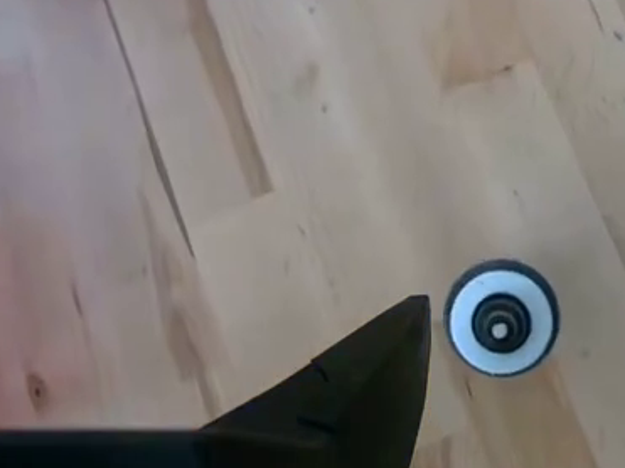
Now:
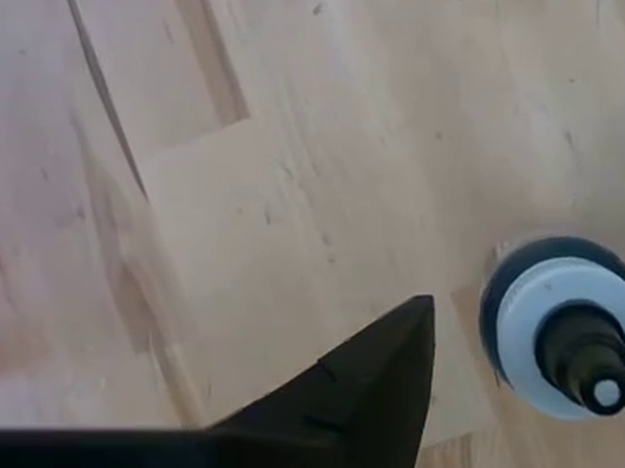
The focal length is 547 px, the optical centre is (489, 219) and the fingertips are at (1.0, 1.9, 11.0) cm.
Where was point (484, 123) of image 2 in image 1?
[450, 188]
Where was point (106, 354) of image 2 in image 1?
[158, 382]
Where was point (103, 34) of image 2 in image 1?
[166, 136]
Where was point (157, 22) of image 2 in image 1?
[206, 124]
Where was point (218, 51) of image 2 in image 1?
[250, 143]
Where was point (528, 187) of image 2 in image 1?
[484, 234]
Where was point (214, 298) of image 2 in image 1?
[245, 333]
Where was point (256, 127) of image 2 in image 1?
[279, 198]
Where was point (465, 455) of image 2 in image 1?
[445, 457]
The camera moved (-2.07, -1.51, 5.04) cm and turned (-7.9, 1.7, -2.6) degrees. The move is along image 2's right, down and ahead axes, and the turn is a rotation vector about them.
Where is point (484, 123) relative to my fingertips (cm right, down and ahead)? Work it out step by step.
In image 1: (450, 188)
Lens distortion: small
Without the rotation = (450, 188) rotated by (7.9, -1.7, 2.6) degrees = (436, 109)
Shift in x = 436 − 484 = -48 px
Pixels from centre = 436 − 489 = -53 px
Depth = (focal length × move right − pixels from centre × move ahead) / shift = (547 × (-2.07) − (-53) × 5.04) / (-48) = (-1132.29 − (-267.12)) / (-48) = -865.17 / (-48) = 18.0 cm
Right of the camera = (x − centre x) × depth / focal length = (484 − 489) × 18.0 / 547 = -0.2 cm
Down from the camera = (y − centre y) × depth / focal length = (123 − 219) × 18.0 / 547 = -3.2 cm
Offset = (right, down, depth) − fingertips = (-0.2, -3.2, 18.0) − (1.0, 1.9, 11.0) = (-1.2, -5.1, 7.0) cm
If I closed now, would that point be between the fingertips? no
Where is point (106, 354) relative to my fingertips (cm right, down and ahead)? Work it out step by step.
In image 1: (158, 382)
Lens distortion: small
Without the rotation = (158, 382) rotated by (7.9, -1.7, 2.6) degrees = (140, 290)
Shift in y = 290 − 354 = -64 px
Pixels from centre = 290 − 219 = 71 px
Depth = (focal length × move down − pixels from centre × move ahead) / shift = (547 × (-1.51) − 71 × 5.04) / (-64) = (-825.97 − 357.84) / (-64) = -1183.81 / (-64) = 18.5 cm
Right of the camera ≈ -13.2 cm
Down from the camera ≈ 4.6 cm
Offset = (right, down, depth) − fingertips = (-13.2, 4.6, 18.5) − (1.0, 1.9, 11.0) = (-14.2, 2.7, 7.5) cm
If I closed now, would that point be between the fingertips? no
